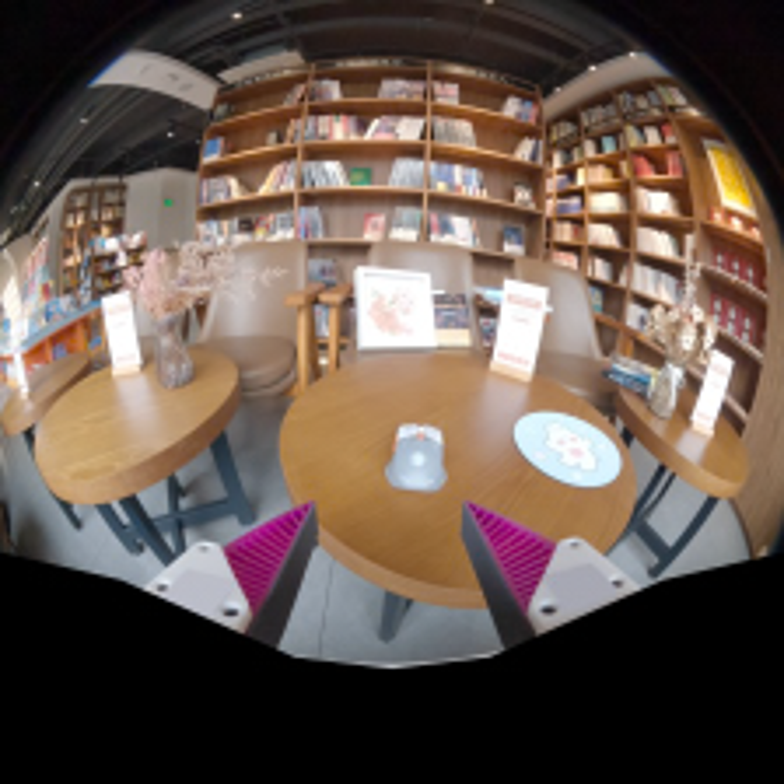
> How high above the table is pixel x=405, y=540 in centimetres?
Pixel x=405, y=540 is 0.0 cm above the table.
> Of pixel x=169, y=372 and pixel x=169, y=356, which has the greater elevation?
Of pixel x=169, y=372 and pixel x=169, y=356, pixel x=169, y=356 is higher.
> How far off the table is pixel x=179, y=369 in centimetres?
Measured up from the table, pixel x=179, y=369 is at 4.0 cm.
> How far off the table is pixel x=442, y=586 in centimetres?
Relative to the table, the height of pixel x=442, y=586 is 0.0 cm.
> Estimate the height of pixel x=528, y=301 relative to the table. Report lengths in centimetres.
Relative to the table, the height of pixel x=528, y=301 is 17.8 cm.
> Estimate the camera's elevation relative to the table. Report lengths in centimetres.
The lens's height over the table is 26.1 cm.
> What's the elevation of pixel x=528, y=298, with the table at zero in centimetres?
Measured up from the table, pixel x=528, y=298 is at 18.5 cm.
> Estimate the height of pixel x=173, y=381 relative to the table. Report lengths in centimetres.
Relative to the table, the height of pixel x=173, y=381 is 1.9 cm.
